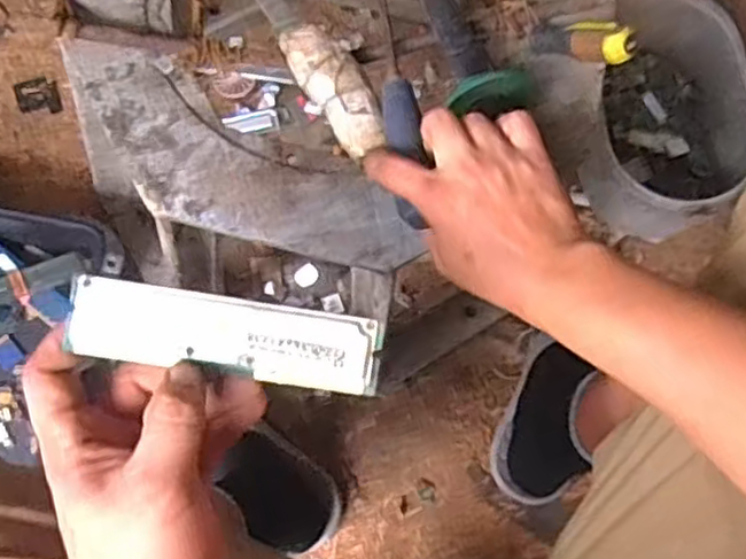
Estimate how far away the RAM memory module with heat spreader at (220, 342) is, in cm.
32.8
